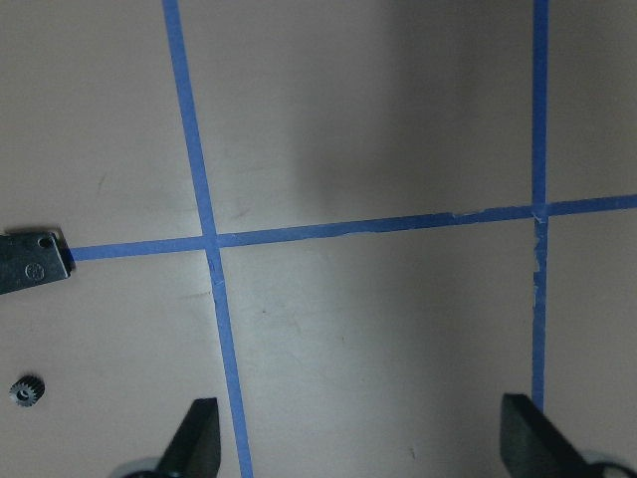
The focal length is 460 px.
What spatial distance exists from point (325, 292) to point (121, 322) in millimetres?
158

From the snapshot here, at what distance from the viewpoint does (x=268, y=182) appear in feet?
1.076

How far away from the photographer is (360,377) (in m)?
0.368

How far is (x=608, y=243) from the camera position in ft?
1.123

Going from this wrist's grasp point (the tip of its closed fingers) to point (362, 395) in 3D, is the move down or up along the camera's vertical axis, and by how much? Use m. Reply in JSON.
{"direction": "down", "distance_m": 0.067}

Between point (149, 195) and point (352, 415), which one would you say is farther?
point (352, 415)

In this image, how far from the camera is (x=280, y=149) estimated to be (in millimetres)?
322

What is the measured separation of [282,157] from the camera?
32.4cm

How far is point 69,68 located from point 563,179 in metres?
0.350

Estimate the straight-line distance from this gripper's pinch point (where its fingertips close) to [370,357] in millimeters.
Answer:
207

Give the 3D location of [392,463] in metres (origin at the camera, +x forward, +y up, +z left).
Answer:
(0.388, -0.187, -0.060)

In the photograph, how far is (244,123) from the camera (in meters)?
0.318

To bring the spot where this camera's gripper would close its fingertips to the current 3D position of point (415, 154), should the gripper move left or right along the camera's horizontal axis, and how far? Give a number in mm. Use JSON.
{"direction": "right", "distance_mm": 54}

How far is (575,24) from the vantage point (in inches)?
11.98

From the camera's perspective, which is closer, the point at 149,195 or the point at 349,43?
the point at 349,43

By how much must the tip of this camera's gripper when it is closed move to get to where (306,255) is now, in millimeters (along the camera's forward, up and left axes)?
(181, 47, 24)

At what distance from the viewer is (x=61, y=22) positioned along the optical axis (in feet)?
0.984

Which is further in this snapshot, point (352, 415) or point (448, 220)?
point (352, 415)

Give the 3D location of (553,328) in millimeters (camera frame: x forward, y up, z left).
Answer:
(359, -68, -181)

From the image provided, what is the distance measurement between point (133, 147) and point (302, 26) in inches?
5.56

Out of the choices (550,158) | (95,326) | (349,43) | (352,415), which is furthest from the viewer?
(352,415)

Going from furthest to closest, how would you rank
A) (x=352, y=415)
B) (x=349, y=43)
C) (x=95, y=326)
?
(x=352, y=415) → (x=95, y=326) → (x=349, y=43)

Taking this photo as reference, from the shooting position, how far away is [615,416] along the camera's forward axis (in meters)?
0.379

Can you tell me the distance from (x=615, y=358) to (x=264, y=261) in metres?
0.289

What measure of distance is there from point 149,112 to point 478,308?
27.8 centimetres

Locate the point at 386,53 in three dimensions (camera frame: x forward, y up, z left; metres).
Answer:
(0.307, 0.125, -0.044)

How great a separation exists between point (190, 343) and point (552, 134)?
0.306 metres
